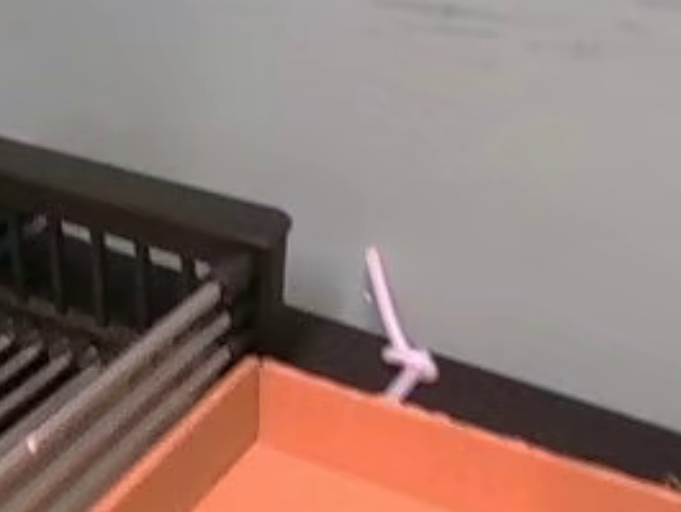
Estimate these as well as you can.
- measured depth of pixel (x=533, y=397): 46.5 cm.
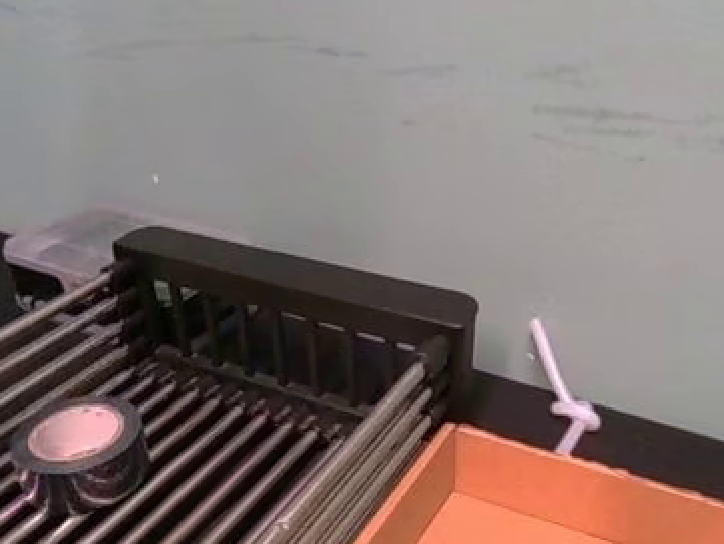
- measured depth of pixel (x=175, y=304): 45.4 cm.
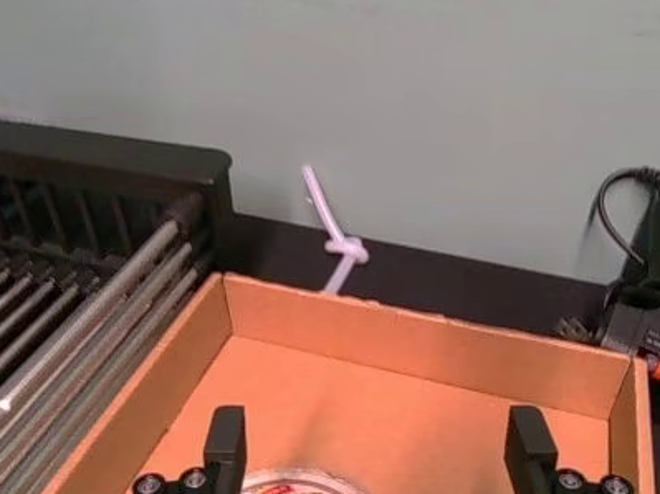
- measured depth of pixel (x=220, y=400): 31.4 cm.
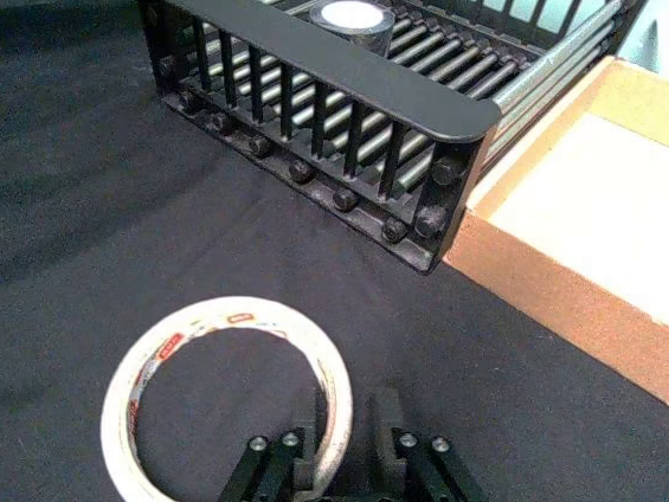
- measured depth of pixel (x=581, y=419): 18.7 cm.
